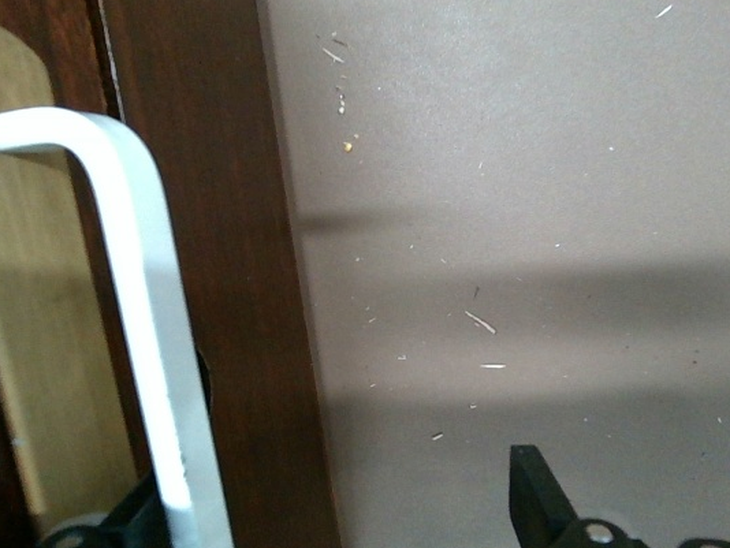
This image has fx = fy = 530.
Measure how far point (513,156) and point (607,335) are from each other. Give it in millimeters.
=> They're about 92 mm apart.
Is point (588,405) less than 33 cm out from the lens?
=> Yes.
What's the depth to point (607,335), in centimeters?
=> About 23.6 cm.
